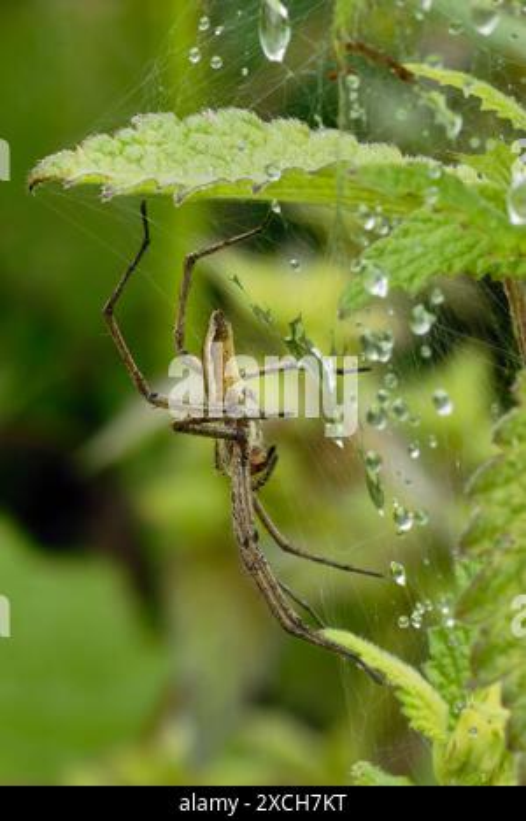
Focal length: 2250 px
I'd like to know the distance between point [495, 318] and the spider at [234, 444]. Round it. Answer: Around 3 centimeters, point to point.
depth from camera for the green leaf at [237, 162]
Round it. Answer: About 18 centimeters.
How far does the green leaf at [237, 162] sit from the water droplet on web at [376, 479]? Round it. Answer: ~3 centimeters
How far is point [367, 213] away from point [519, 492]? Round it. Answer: 3 centimeters
